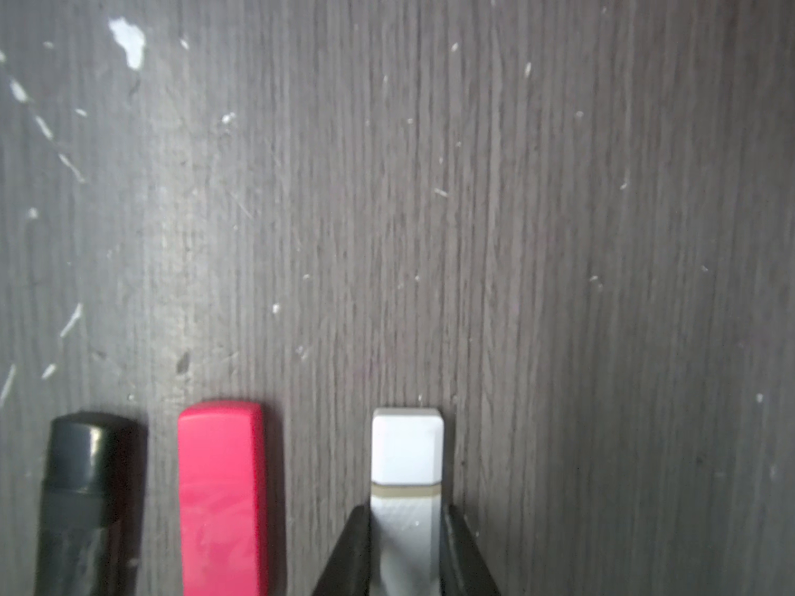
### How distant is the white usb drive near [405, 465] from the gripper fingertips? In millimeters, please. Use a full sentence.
The distance separating the white usb drive near [405, 465] from the fingertips is 19mm.

